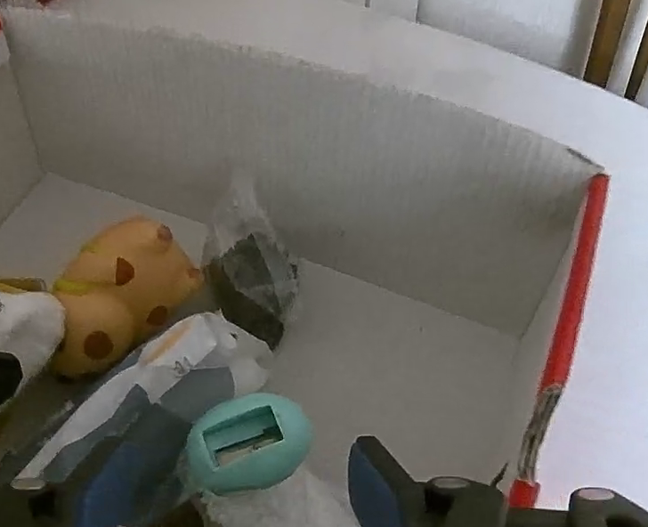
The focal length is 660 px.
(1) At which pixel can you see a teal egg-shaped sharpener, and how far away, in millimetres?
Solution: 247,442, 199 mm
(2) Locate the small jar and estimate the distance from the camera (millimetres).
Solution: The camera can't see the small jar from here.
